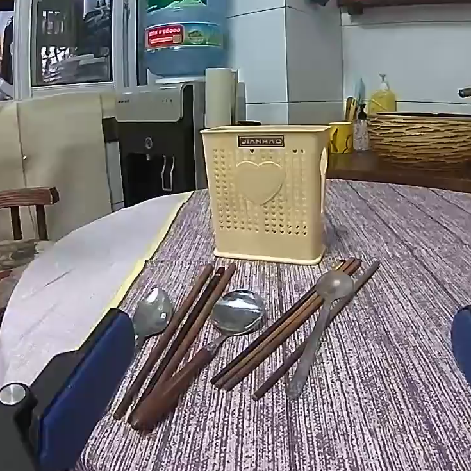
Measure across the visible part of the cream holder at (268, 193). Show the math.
Real span: about 13.6 cm
Opposite edges: (209, 194), (325, 195)
Apparent span = sqrt((325 - 209)^2 + (195 - 194)^2) = 116 px
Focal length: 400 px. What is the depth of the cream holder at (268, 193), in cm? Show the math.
Distance = focal length * real span / apparent span = 400 * 13.6 / 116 = 46.9 cm
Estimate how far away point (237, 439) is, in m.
0.20
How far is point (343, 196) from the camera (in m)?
0.75
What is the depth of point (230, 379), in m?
0.26
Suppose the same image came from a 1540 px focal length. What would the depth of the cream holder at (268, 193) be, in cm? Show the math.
Distance = focal length * real span / apparent span = 1540 * 13.6 / 116 = 180.6 cm
